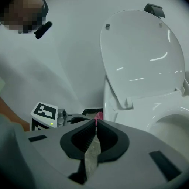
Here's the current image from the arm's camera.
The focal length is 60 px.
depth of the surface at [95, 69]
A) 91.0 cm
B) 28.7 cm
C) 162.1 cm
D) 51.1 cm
D) 51.1 cm
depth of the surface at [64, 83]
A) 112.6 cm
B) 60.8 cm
B) 60.8 cm
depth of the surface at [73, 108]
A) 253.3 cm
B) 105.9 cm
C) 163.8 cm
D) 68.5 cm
D) 68.5 cm
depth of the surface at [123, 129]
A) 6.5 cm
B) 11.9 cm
A) 6.5 cm
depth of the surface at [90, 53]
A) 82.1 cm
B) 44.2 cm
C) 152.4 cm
B) 44.2 cm
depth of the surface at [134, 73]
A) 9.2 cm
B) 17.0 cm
B) 17.0 cm
